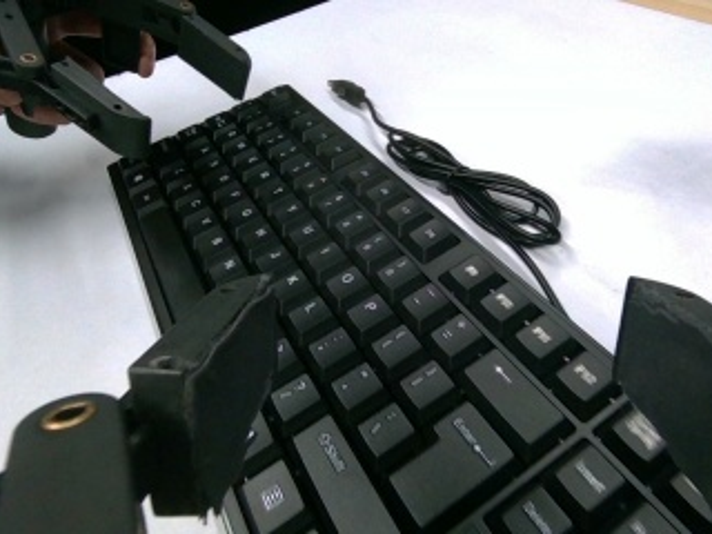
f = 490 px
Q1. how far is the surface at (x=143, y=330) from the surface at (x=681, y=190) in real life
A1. 26.1 centimeters

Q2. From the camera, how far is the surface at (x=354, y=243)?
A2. 21.4 centimeters

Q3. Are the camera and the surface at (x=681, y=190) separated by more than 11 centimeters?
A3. yes

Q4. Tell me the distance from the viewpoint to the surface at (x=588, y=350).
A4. 15.2 centimeters

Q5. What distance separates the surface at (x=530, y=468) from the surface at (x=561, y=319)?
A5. 5.2 centimeters

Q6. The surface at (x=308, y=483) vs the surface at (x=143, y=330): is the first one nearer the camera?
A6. yes

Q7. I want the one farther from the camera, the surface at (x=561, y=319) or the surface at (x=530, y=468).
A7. the surface at (x=561, y=319)

